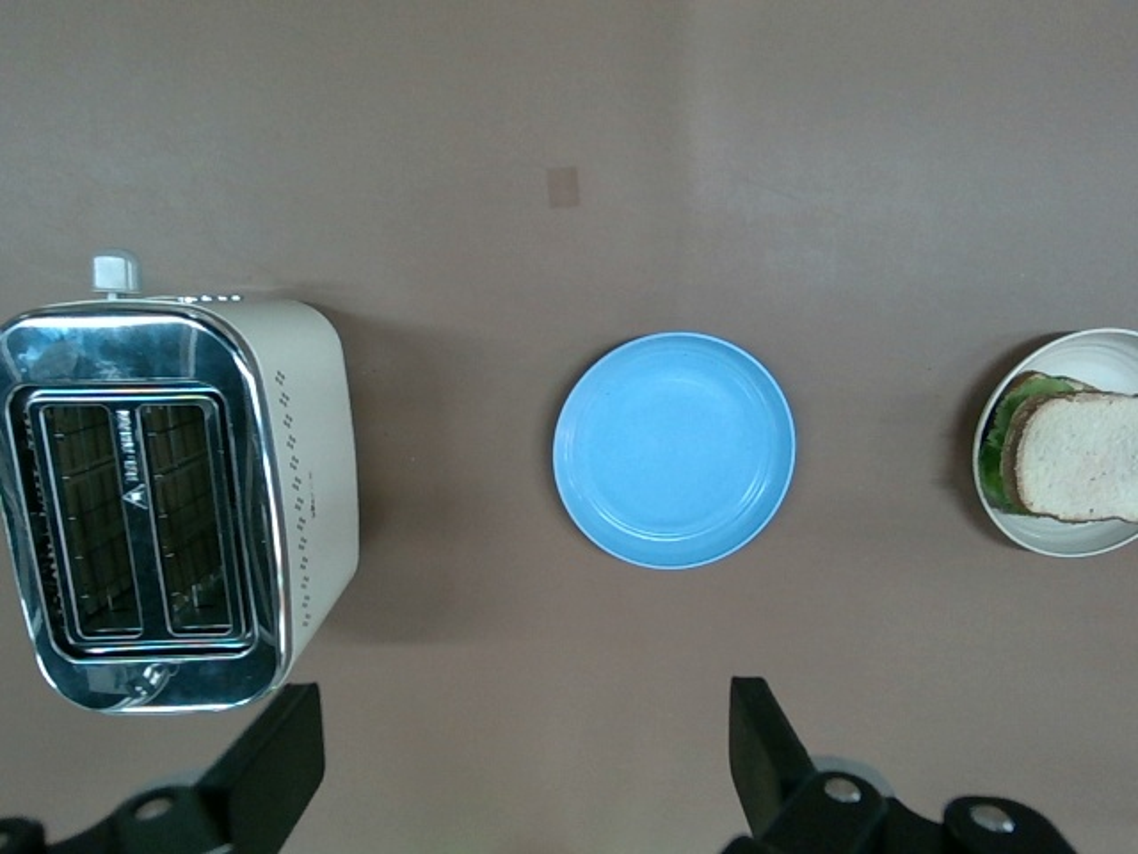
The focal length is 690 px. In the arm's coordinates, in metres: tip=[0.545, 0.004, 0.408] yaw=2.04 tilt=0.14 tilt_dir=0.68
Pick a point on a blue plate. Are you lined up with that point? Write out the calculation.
Blue plate: at (673, 440)
Where the gripper would land: (546, 398)
Error right in the picture ≈ 0.104 m
Error up in the picture ≈ -0.037 m
Picture right, in the arm's axes = (cos(yaw), sin(yaw)) = (cos(2.04), sin(2.04)) = (-0.452, 0.892)
Picture up, in the arm's axes = (-sin(yaw), cos(yaw)) = (-0.892, -0.452)
Move = error right × picture right + error up × picture up = 0.104 × (-0.452, 0.892) + (-0.037) × (-0.892, -0.452) = (-0.014, 0.109) m
New position = tip + move = (0.545, 0.004) + (-0.014, 0.109) = (0.531, 0.113) m
Length of the move = √((-0.014)² + 0.109²) = 0.110 m
Lined up (within 0.02 m)? 0.110 ≥ 0.02, so no
